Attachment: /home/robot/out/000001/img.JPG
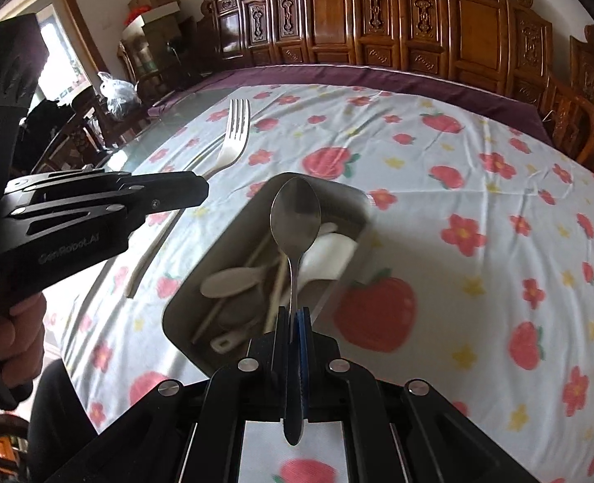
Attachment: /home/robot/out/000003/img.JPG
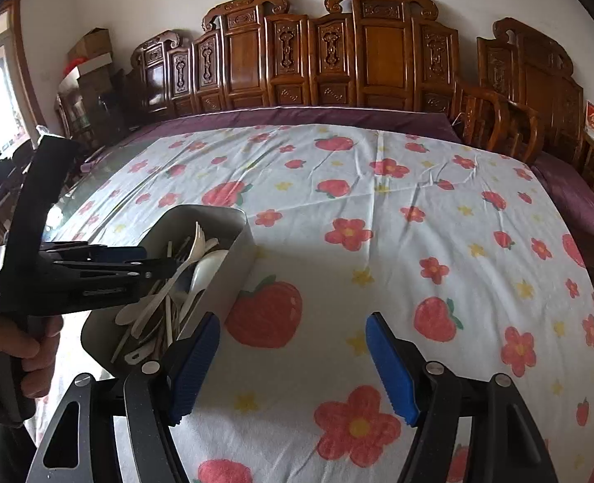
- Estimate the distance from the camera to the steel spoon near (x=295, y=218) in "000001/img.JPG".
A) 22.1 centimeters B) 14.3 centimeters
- B
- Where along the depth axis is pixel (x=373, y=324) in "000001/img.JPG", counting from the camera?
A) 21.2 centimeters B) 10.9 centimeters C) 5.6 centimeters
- A
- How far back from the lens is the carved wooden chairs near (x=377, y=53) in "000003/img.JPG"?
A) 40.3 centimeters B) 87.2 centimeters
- B
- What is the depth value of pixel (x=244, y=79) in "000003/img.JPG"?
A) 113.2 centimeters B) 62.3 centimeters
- A
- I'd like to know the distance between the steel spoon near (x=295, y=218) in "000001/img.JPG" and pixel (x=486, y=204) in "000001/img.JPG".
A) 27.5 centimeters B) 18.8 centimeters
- A
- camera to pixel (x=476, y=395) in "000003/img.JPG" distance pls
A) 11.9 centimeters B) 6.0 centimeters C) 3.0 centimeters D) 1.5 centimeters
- B
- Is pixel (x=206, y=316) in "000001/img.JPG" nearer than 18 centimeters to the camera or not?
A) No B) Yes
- A
